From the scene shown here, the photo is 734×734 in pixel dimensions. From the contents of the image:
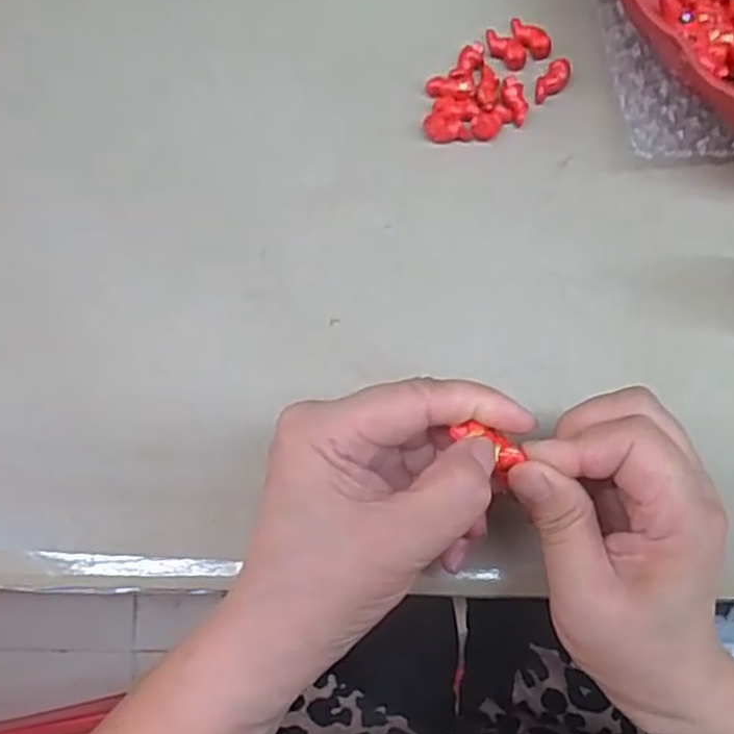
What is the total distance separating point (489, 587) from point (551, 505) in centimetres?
6.6

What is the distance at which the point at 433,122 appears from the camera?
31.7 centimetres

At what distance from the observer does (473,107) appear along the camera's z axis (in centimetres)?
32.0

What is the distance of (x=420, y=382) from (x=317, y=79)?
0.478 feet

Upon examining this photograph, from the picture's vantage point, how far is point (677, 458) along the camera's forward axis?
0.756ft

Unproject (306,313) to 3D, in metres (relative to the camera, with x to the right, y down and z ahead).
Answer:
(-0.020, -0.016, 0.313)

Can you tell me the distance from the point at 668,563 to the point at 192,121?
0.244 m

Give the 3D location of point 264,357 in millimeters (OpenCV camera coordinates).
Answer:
(-36, 0, 310)

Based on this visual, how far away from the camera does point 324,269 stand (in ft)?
1.040

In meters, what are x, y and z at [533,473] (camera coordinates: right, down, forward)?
(0.055, 0.036, 0.242)

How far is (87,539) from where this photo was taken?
0.978 feet

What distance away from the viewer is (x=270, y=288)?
317 millimetres

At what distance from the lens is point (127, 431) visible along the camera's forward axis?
307 mm

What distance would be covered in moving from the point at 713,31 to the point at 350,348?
0.610 feet

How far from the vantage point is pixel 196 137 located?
1.088ft

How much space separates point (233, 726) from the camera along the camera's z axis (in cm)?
24.4

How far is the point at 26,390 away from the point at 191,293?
69 millimetres
